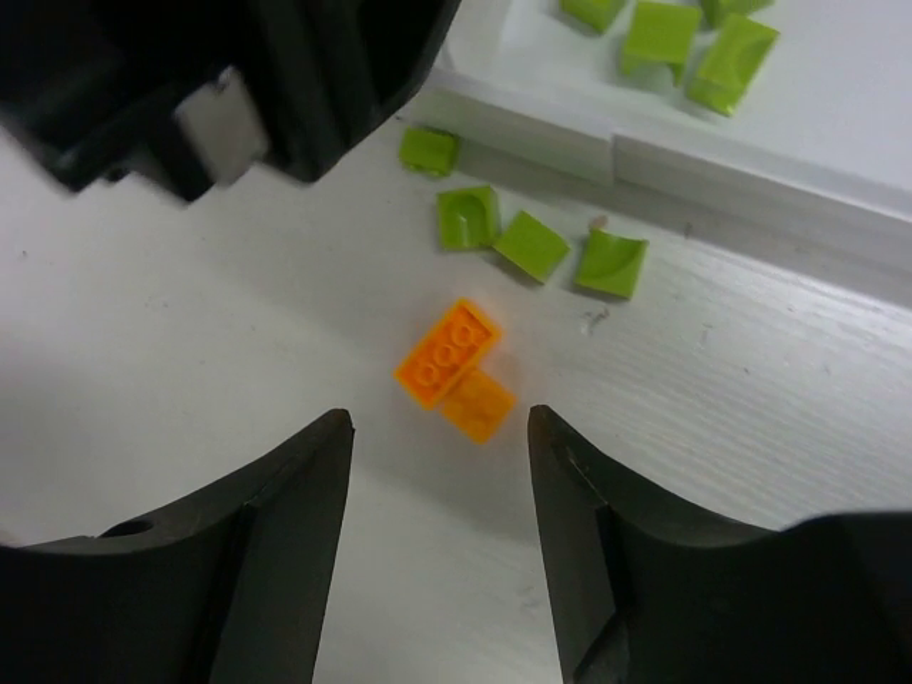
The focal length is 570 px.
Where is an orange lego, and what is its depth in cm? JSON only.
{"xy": [458, 342], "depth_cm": 16.4}
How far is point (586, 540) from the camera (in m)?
0.082
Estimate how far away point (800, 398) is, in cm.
14.9
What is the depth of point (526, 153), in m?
0.159
